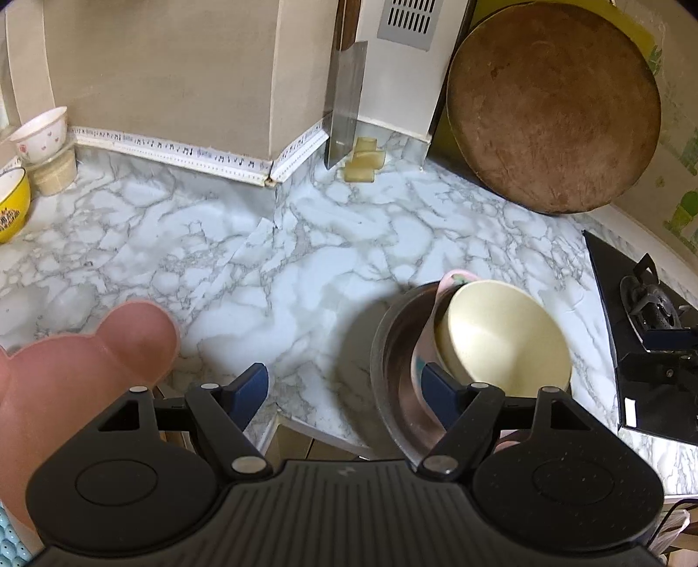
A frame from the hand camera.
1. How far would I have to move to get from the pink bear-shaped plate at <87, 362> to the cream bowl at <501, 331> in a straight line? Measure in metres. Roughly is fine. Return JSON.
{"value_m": 0.33}
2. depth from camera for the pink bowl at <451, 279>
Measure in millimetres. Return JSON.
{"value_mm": 269}
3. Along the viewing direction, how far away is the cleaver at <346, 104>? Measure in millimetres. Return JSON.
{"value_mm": 422}
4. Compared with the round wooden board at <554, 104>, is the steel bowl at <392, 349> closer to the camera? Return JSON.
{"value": true}
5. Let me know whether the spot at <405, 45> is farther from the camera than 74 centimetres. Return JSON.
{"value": false}
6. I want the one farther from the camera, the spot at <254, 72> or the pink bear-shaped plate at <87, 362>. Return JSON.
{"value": "spot at <254, 72>"}
